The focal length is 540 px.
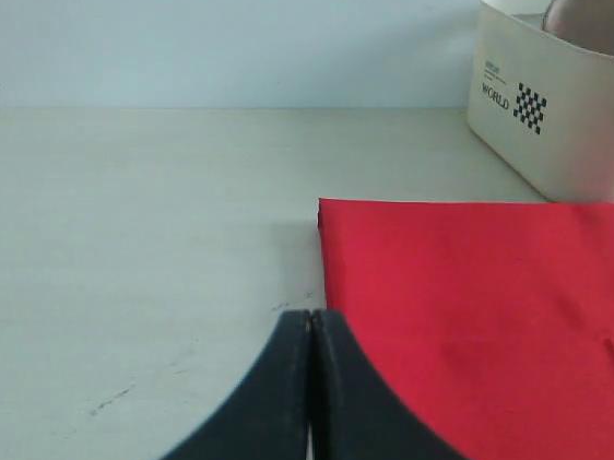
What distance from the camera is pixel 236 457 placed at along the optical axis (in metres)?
0.066

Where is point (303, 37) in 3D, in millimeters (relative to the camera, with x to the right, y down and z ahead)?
(-4, -215, 594)

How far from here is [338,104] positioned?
0.646 m

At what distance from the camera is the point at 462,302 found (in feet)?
1.218

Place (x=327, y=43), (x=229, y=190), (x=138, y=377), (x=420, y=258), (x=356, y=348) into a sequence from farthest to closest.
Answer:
(x=327, y=43)
(x=229, y=190)
(x=420, y=258)
(x=138, y=377)
(x=356, y=348)

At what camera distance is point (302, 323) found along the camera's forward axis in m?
0.107

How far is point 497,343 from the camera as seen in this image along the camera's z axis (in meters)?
0.343

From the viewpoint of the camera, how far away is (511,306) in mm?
370

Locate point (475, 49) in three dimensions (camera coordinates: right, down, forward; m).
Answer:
(0.176, -0.188, 0.556)

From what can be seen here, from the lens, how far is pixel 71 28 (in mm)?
579

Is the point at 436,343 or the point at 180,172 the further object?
the point at 180,172

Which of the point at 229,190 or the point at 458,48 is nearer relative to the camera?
the point at 229,190

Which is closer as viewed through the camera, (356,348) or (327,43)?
(356,348)

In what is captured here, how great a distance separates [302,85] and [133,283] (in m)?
0.336

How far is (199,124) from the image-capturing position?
0.618m

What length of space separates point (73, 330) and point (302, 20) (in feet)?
1.306

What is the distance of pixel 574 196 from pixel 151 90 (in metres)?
0.463

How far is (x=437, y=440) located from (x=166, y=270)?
358 mm

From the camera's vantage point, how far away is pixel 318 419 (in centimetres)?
9.8

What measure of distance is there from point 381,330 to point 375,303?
0.023 m

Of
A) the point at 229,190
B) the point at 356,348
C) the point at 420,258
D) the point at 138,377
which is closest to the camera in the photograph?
the point at 356,348

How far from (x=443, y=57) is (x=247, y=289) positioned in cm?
38.5

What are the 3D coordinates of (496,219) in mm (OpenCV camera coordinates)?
(156, -9, 442)
